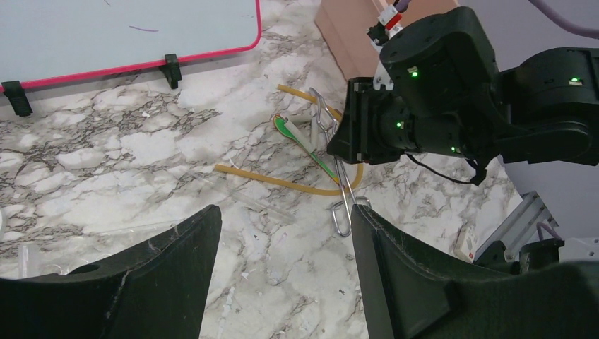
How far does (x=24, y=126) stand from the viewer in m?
0.304

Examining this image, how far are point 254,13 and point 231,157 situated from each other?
19.8 cm

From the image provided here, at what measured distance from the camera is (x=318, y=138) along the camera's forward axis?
0.467 metres

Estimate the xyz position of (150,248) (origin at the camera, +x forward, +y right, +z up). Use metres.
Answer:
(0.090, -0.045, -0.022)

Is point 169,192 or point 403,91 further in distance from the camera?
point 169,192

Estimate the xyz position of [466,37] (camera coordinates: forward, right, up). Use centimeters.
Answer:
(20.3, 11.0, 9.1)

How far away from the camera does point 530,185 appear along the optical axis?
68.8cm

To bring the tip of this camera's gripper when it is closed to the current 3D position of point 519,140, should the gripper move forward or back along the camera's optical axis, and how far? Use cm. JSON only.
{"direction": "forward", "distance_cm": 7.5}

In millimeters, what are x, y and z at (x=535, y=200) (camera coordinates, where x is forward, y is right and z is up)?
(683, 525, -63)

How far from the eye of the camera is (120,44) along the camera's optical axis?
32.9 cm

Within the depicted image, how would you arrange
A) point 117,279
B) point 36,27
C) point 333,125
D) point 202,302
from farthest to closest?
1. point 333,125
2. point 36,27
3. point 202,302
4. point 117,279

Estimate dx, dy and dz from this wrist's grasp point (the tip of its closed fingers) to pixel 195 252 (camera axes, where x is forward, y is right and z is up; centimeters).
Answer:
(-4.1, -3.1, -0.9)

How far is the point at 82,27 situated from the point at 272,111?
0.235 metres

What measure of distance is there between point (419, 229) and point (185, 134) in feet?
1.255

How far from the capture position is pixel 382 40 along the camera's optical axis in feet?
1.073

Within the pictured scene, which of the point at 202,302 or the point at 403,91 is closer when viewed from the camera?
the point at 202,302

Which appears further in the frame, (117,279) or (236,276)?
(236,276)

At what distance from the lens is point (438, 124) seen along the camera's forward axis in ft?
0.884

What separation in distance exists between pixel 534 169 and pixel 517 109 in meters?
0.565

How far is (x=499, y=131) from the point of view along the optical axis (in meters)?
0.231

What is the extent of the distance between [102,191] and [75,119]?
8.7cm

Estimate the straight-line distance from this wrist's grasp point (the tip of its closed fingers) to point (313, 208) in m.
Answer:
0.275

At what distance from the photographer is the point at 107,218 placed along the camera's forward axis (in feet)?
1.011

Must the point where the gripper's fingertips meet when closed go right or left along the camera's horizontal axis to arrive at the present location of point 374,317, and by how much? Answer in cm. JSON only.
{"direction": "right", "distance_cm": 3.3}

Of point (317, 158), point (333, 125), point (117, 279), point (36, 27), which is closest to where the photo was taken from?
point (117, 279)

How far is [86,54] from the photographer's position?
31.4 centimetres

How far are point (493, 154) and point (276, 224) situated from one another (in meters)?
0.249
